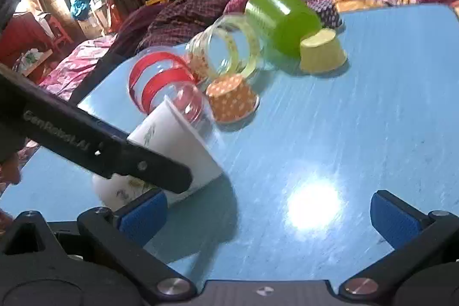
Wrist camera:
<question>If the arm must stay on the far side of the white paper cup at <165, 133> from the green cup at <281, 18>, which side of the white paper cup at <165, 133> should it be on, left or right? Return JSON.</question>
<answer>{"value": "left"}</answer>
<question>To shift the view from the green cup at <281, 18> toward the white paper cup at <165, 133>, should the camera pan right or left? Return JSON.</question>
<answer>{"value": "left"}</answer>
<question>If the white paper cup at <165, 133> and the orange dotted cup at <231, 98> were towed in a line straight toward the camera, would the white paper cup at <165, 133> be in front? Return JSON.</question>
<answer>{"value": "yes"}</answer>
<question>If the two were slid sideways, each keeping its distance from the camera, until they overlapped in the picture, which of the white paper cup at <165, 133> or the orange dotted cup at <231, 98> would be partly hidden? Return JSON.</question>
<answer>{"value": "the orange dotted cup"}</answer>
